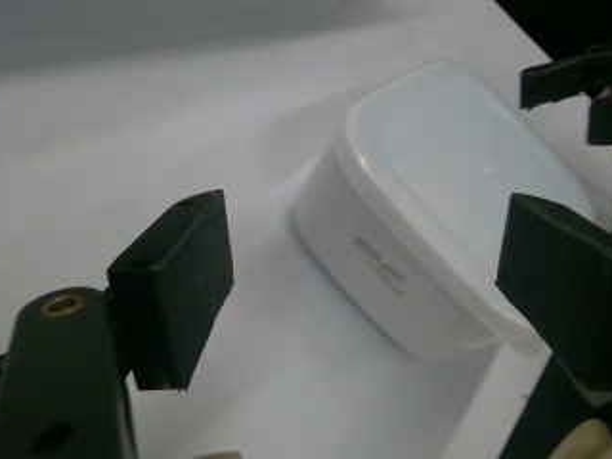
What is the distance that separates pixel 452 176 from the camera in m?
0.162

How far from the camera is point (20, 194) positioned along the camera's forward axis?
0.154 metres

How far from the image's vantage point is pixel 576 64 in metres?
0.234

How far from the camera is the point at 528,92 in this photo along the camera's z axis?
0.240 meters

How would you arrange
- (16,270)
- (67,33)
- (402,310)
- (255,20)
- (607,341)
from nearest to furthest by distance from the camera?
1. (607,341)
2. (16,270)
3. (402,310)
4. (67,33)
5. (255,20)

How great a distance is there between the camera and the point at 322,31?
300 mm

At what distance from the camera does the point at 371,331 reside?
18.9 cm

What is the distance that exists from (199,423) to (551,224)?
12.3 cm

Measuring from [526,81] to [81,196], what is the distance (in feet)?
0.795

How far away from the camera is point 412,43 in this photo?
351 mm

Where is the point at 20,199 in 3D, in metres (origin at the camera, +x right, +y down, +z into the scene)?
(-0.101, -0.010, 0.153)

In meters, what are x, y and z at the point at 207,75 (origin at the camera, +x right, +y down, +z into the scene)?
(-0.053, -0.083, 0.227)

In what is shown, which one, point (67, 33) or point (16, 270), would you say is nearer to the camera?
point (16, 270)

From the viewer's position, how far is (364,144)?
0.488ft

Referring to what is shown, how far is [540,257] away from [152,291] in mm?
81

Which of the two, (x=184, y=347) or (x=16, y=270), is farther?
(x=16, y=270)

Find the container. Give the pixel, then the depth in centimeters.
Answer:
[429,205], 14.8 centimeters
